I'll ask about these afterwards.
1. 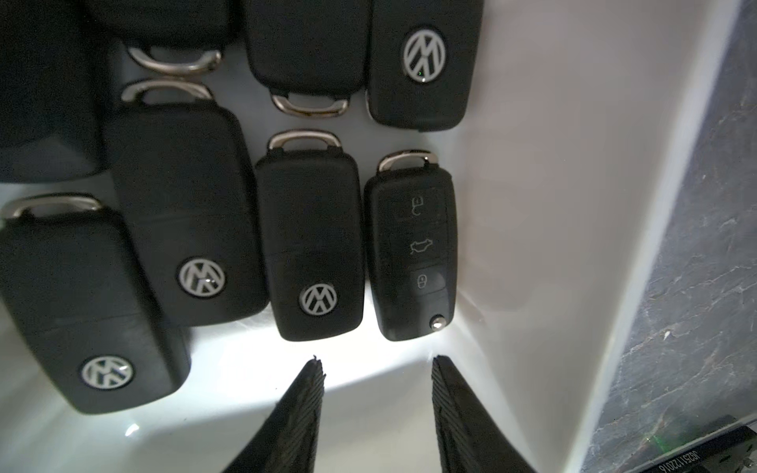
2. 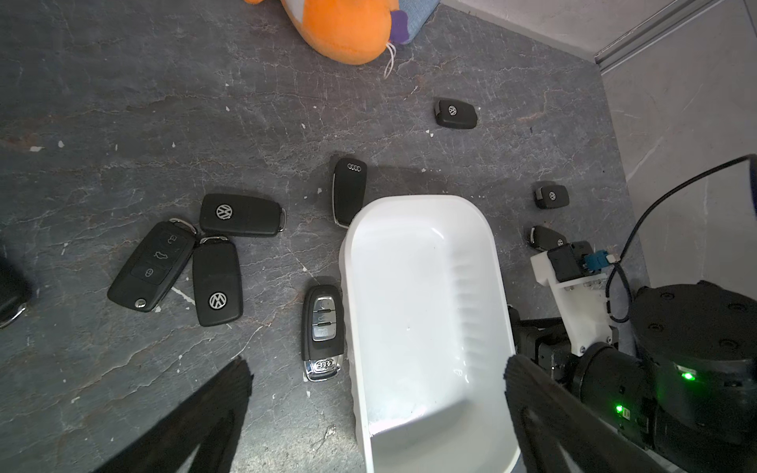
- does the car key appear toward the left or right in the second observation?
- Left
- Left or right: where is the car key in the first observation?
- Left
